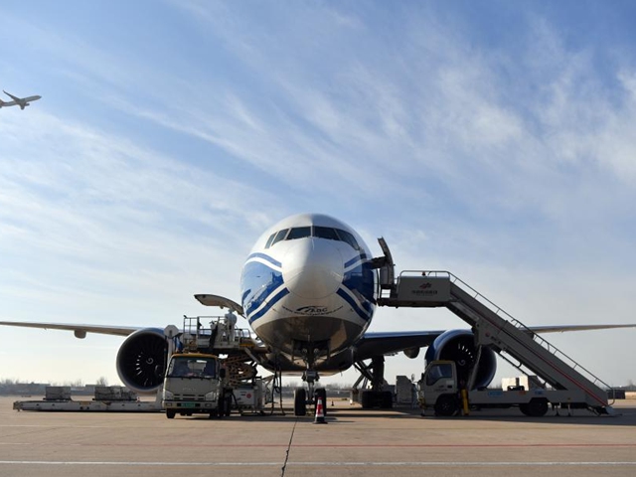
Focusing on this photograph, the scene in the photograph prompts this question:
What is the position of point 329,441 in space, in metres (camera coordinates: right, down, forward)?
(0.17, 2.94, 9.15)

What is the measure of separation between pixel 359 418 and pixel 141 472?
10.6 m

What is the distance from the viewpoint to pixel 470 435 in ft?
33.4

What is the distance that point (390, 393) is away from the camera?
23946 millimetres

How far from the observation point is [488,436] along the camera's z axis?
9.94 m

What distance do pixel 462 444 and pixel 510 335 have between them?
10.1m

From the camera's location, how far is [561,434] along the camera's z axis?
10.4m

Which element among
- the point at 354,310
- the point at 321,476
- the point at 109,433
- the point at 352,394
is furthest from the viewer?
the point at 352,394

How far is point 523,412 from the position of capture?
1747cm

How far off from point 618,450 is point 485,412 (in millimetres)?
11925

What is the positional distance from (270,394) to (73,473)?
1347 cm

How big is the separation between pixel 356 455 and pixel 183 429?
522cm

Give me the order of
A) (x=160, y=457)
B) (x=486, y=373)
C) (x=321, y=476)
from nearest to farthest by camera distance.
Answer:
(x=321, y=476), (x=160, y=457), (x=486, y=373)

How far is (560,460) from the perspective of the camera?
270 inches

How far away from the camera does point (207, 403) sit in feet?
50.3

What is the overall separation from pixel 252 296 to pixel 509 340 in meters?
7.61

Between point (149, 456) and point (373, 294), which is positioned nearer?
point (149, 456)

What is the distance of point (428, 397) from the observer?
17.2 metres

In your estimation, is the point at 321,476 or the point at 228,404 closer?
the point at 321,476

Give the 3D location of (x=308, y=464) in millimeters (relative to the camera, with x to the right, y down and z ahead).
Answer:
(-98, 2350, 6565)

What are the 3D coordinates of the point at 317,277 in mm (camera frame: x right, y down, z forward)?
(-11, 857, 13719)

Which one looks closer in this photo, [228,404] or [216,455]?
[216,455]

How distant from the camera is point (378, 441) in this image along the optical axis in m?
9.28
